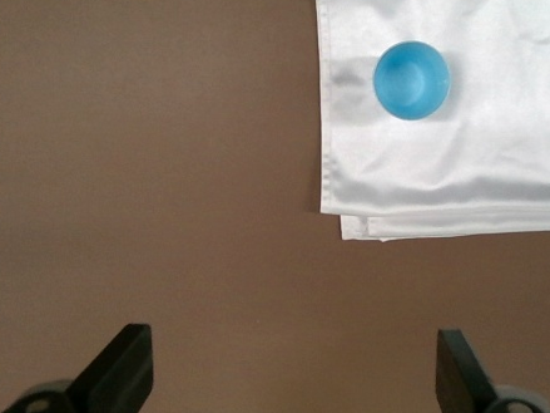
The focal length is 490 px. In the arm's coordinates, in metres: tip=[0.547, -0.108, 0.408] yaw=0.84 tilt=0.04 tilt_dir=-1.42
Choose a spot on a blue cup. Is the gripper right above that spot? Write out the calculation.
Blue cup: at (412, 73)
Going straight down, the gripper lands at: (326, 179)
Gap right in the image ≈ 0.087 m
Gap up in the image ≈ 0.113 m
Image right, in the arm's axes = (cos(yaw), sin(yaw)) = (cos(0.84), sin(0.84)) = (0.667, 0.745)
Image up, in the arm's axes = (-sin(yaw), cos(yaw)) = (-0.745, 0.667)
Move = gap right × image right + gap up × image up = 0.087 × (0.667, 0.745) + 0.113 × (-0.745, 0.667) = (-0.026, 0.140) m
Target = tip + move = (0.547, -0.108) + (-0.026, 0.140) = (0.521, 0.032) m
Distance to move = √((-0.026)² + 0.140²) = 0.142 m
Lined up (within 0.02 m)? 0.142 ≥ 0.02, so no
